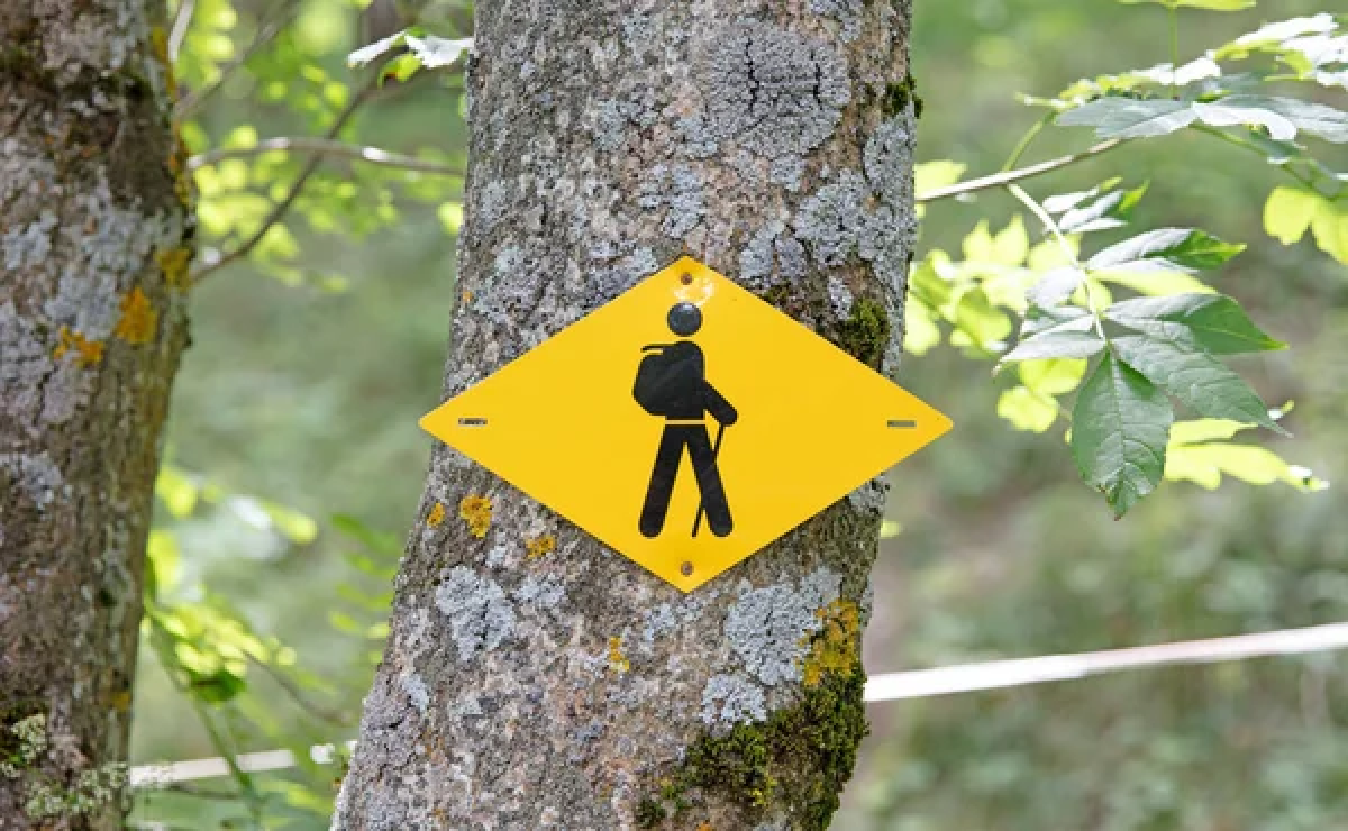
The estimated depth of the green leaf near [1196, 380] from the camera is 92 centimeters.
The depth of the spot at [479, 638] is 86 centimeters.
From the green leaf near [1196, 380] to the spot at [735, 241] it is 23 centimeters.
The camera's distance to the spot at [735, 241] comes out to 87 centimeters.
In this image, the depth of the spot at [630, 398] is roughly 89 centimeters.
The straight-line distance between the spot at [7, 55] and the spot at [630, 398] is 51 centimeters.
